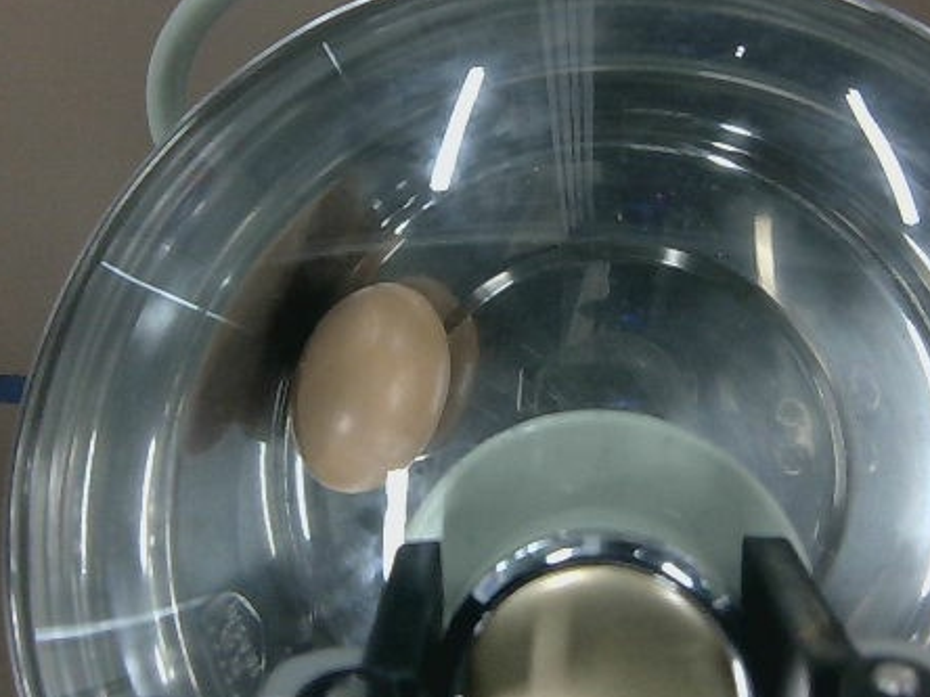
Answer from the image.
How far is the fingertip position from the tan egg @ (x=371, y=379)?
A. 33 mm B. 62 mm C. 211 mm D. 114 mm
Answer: D. 114 mm
